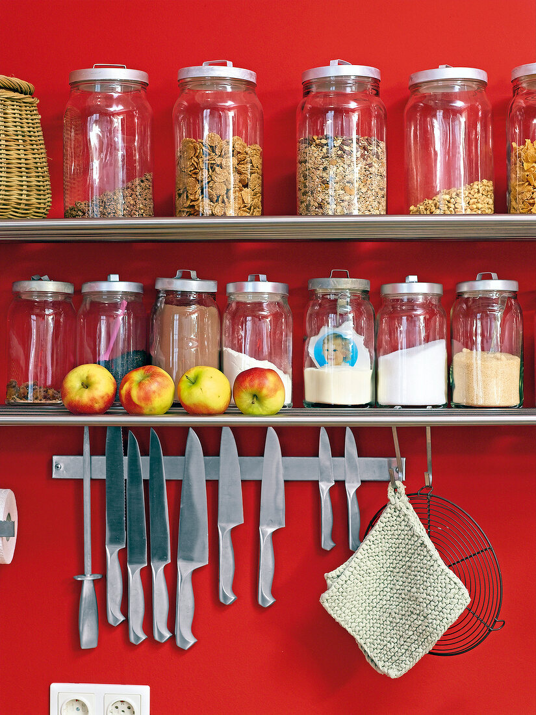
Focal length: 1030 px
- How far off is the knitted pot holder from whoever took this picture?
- 1.56 meters
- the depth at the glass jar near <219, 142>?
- 1.48 meters
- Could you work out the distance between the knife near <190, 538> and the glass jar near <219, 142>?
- 0.61 meters
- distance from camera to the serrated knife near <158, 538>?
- 1.62 meters
